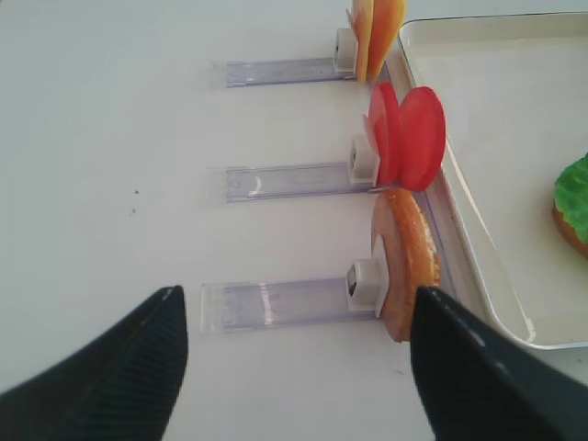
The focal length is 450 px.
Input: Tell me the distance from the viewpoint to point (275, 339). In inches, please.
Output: Roughly 12.4 inches from the viewpoint.
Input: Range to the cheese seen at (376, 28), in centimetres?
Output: It's 41.7 centimetres away.
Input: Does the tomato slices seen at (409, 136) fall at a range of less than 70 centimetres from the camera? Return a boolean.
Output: True
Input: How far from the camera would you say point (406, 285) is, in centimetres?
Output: The depth is 24.8 centimetres.
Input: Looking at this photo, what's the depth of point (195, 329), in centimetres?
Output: I'd say 31.9 centimetres.
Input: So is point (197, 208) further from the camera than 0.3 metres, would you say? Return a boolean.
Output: True
